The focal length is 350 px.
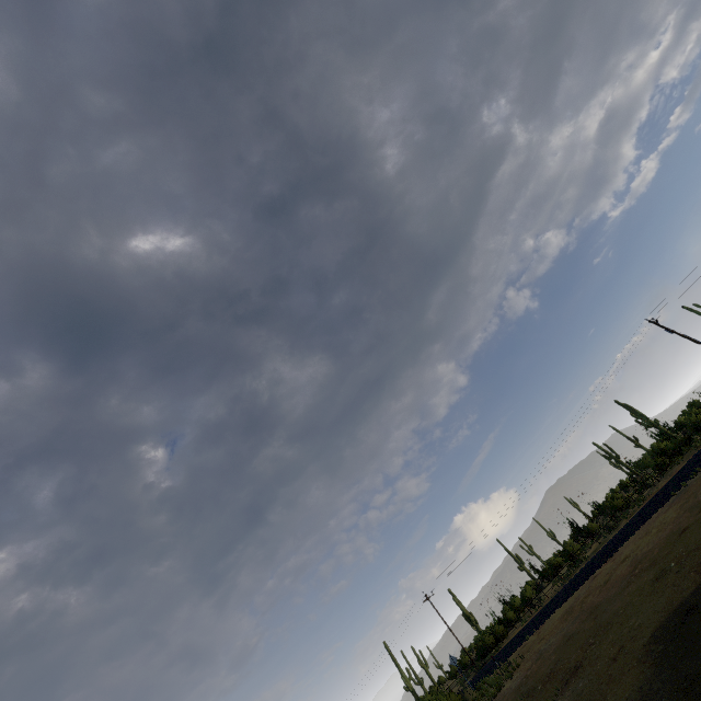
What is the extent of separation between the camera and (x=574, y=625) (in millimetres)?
16969

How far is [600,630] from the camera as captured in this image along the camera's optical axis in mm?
13383

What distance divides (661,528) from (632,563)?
2.31 metres

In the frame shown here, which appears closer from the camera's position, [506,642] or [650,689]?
[650,689]

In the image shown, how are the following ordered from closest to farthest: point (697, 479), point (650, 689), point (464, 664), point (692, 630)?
point (650, 689) < point (692, 630) < point (697, 479) < point (464, 664)

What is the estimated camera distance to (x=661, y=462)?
95.8ft

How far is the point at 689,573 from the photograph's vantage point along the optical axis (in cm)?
1042

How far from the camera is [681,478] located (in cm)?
2195

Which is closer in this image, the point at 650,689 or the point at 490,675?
the point at 650,689

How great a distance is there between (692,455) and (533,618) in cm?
1879

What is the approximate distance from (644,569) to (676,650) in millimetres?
8371

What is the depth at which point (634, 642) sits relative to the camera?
33.2ft

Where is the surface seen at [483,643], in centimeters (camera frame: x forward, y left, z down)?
(3619, -1374, 3025)

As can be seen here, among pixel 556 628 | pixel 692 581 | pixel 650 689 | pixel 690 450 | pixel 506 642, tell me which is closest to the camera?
pixel 650 689

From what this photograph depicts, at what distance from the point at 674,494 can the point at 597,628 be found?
403 inches

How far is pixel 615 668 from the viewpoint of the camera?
9.93m

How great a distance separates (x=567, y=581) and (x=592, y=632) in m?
22.1

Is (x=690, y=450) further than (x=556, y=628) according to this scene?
Yes

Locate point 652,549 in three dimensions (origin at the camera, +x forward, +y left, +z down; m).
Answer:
(15.69, -13.51, 8.90)

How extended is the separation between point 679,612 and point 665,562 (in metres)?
4.96

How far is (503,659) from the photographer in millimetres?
26297

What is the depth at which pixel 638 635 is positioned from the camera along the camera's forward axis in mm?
10227

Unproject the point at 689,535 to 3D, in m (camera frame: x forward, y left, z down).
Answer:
(13.05, -12.62, 6.87)
